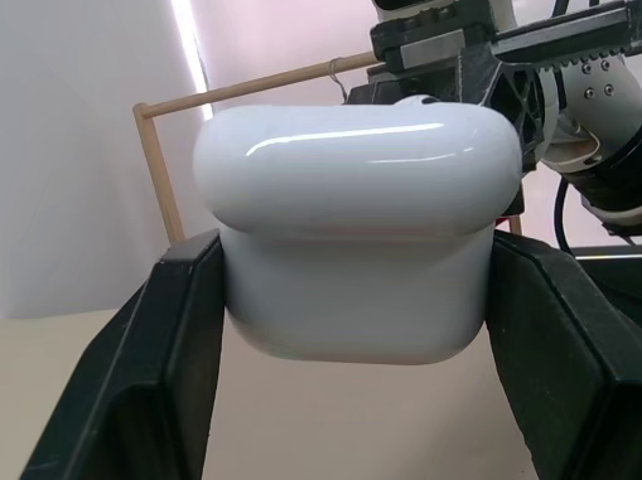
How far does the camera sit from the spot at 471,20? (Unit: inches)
5.5 inches.
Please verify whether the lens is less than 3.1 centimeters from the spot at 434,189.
No.
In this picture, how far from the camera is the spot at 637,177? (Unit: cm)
26.3 centimeters.
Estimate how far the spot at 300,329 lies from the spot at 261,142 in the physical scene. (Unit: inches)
1.5 inches.
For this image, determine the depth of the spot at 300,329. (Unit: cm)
9.3 centimeters.
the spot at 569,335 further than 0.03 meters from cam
Yes.
